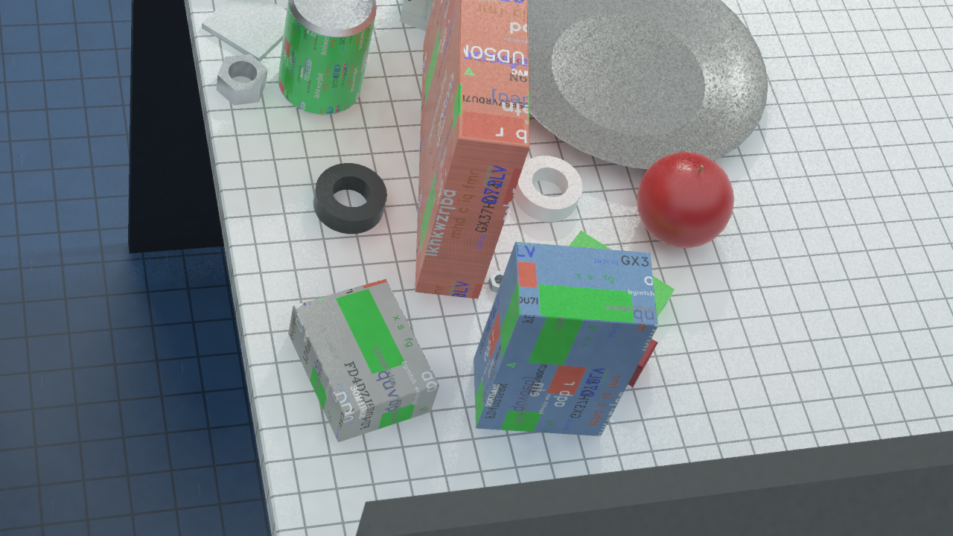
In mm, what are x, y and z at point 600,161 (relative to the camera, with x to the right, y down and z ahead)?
(111, -95, 1453)

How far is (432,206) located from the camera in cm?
127.8

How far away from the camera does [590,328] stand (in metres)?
1.158

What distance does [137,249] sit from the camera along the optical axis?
2.371m

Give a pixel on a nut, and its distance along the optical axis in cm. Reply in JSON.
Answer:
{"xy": [241, 69], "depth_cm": 142.5}

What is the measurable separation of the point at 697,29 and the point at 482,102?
42.8 cm

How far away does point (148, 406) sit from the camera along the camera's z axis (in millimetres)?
2242

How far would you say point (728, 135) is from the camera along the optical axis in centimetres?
147.3

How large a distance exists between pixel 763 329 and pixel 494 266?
0.235m

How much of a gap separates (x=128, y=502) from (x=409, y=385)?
1.033 m

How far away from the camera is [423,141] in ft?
4.597

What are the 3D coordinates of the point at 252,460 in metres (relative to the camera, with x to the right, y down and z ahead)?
(-0.307, 0.264, 2.225)

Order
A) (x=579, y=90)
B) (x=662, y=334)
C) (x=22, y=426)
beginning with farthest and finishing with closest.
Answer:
1. (x=22, y=426)
2. (x=579, y=90)
3. (x=662, y=334)

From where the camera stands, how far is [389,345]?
125.3cm

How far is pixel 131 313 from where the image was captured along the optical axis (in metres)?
2.319

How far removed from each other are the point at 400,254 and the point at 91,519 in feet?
3.144

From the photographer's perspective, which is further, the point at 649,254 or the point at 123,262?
the point at 123,262

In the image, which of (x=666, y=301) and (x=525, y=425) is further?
(x=666, y=301)
